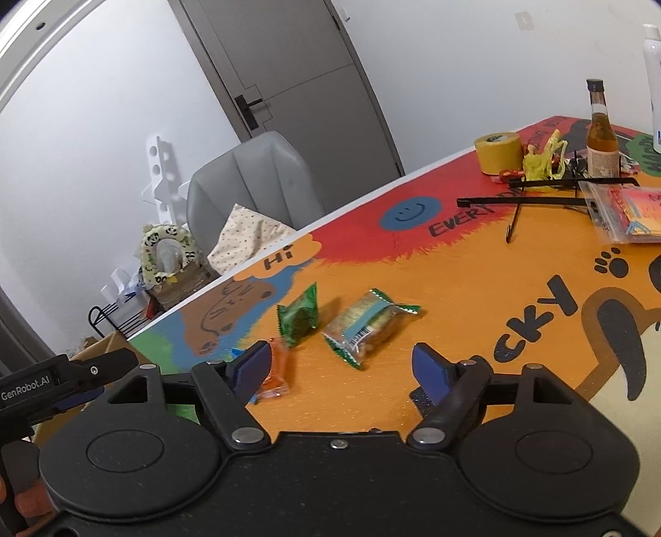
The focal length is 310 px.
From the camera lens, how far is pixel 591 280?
0.21m

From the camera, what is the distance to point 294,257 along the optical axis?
18.86 inches

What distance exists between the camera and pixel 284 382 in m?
0.27

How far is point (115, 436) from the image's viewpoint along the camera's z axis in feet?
0.15

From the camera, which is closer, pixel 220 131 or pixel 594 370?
pixel 594 370

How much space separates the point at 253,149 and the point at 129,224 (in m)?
1.31

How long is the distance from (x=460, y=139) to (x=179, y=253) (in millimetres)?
1557

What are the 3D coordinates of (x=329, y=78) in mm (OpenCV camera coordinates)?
(-63, -1194, 1630)

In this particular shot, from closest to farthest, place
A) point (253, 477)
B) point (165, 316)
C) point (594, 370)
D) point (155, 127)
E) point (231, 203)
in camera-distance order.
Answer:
1. point (253, 477)
2. point (594, 370)
3. point (165, 316)
4. point (231, 203)
5. point (155, 127)

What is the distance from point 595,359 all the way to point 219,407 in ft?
0.80

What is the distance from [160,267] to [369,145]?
151.5cm

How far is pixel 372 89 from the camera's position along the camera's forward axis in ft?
5.58

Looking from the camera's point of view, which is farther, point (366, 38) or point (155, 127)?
point (155, 127)

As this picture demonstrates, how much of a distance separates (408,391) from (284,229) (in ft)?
2.83

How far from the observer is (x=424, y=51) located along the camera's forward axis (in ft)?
3.25

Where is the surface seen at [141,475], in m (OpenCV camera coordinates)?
(-0.036, 0.036, 0.038)

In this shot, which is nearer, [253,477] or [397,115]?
[253,477]

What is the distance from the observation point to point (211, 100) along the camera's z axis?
152.2 centimetres

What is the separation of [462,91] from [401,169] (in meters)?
1.07

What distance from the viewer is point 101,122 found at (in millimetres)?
1340

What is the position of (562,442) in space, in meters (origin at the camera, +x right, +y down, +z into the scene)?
(0.047, 0.036, 0.045)

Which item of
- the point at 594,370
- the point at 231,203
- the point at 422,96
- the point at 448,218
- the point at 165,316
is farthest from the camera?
the point at 422,96

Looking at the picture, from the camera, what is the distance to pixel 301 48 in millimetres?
1497
